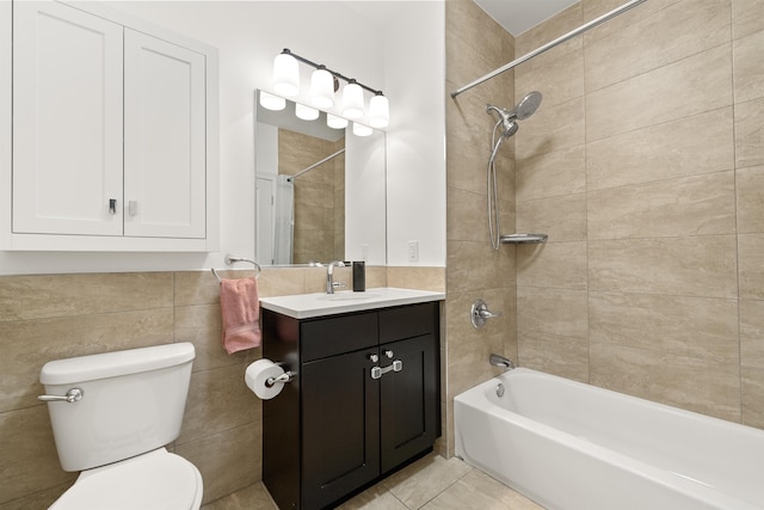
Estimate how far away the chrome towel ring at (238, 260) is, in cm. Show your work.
Edges: (210, 271), (261, 265)
True size ≈ 23.9 cm
Size in the image = √((261 − 210)² + (271 − 265)²) = 51 px
Focal length ≈ 310 px
Depth = focal length × true size ÷ size in the image = 310 × 23.9 ÷ 51 = 145.3 cm
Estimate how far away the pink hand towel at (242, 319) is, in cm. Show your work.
Edges: (236, 278), (242, 351)
True size ≈ 32.3 cm
Size in the image = √((242 − 236)² + (351 − 278)²) = 73 px
Depth = focal length × true size ÷ size in the image = 310 × 32.3 ÷ 73 = 137.2 cm
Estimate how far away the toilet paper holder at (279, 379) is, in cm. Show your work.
Edges: (265, 385), (295, 374)
True size ≈ 13.0 cm
Size in the image = √((295 − 265)² + (385 − 374)²) = 32 px
Depth = focal length × true size ÷ size in the image = 310 × 13.0 ÷ 32 = 125.9 cm
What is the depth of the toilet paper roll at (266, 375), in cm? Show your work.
Edges: (264, 358), (264, 400)
True size ≈ 16.6 cm
Size in the image = 400 − 358 = 42 px
Depth = focal length × true size ÷ size in the image = 310 × 16.6 ÷ 42 = 122.5 cm
